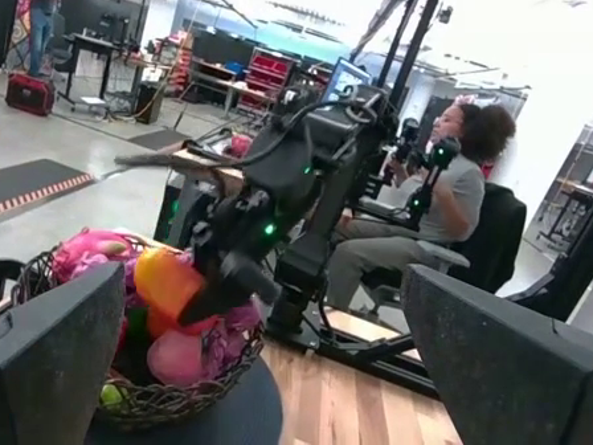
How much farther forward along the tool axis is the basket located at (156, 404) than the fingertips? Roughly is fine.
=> Around 26 centimeters to go.
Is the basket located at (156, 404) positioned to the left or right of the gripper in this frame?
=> I'd say left.
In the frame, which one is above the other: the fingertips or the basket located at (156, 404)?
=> In the frame, the fingertips are above the basket located at (156, 404).
